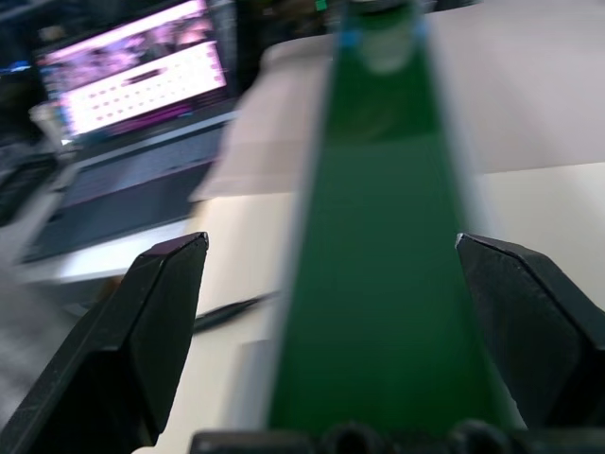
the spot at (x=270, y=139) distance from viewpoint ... 38.1 cm.
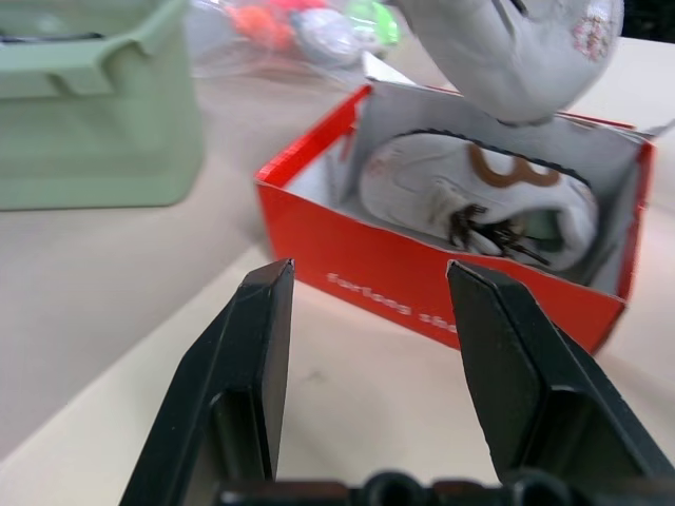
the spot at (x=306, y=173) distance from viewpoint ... 26.8 cm.
